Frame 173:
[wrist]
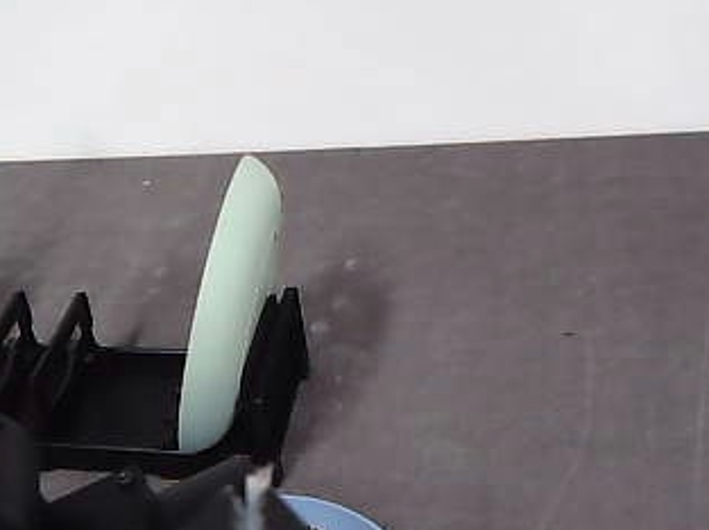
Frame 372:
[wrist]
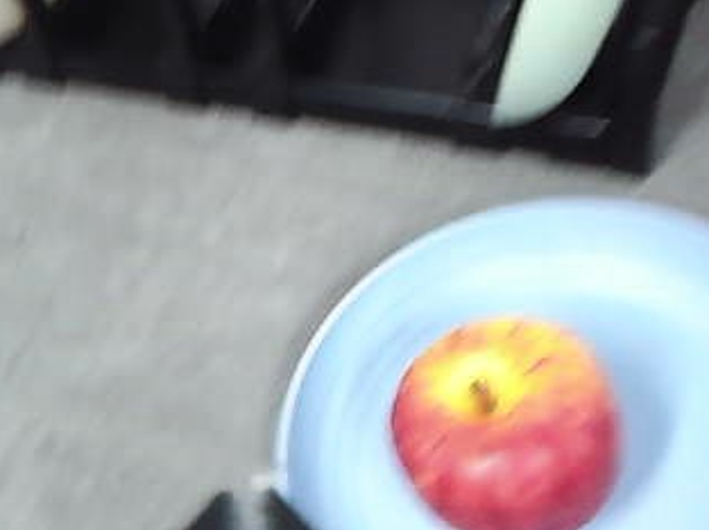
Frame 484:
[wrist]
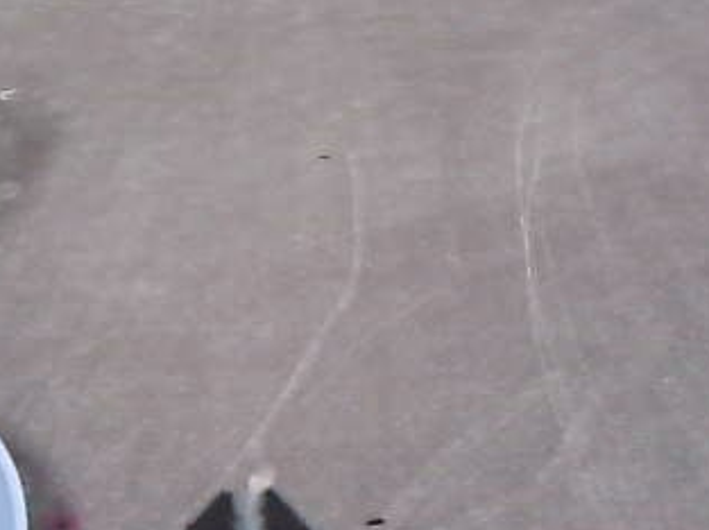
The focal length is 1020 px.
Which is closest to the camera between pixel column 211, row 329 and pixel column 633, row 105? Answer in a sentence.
Pixel column 211, row 329 is nearer the lens.
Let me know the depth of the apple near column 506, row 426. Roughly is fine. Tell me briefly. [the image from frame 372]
Somewhere near 32cm.
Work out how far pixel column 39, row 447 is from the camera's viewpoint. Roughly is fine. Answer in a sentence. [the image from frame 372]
I'd say 42cm.
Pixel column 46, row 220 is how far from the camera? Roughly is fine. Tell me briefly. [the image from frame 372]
50cm or so.
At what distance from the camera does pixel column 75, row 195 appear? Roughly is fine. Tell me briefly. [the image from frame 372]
Looks like 50cm.
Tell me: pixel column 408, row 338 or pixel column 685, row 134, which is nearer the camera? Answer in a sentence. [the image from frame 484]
Pixel column 408, row 338 is closer.
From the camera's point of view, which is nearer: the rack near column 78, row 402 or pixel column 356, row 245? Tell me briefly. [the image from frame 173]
Should be the rack near column 78, row 402.
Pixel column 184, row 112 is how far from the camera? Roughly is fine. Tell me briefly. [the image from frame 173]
99cm or so.
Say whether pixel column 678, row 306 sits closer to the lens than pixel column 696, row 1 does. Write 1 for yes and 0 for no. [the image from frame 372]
1
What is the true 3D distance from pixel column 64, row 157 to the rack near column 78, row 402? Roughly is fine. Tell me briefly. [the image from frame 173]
Approximately 38cm.
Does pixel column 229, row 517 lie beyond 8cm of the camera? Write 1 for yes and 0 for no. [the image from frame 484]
1
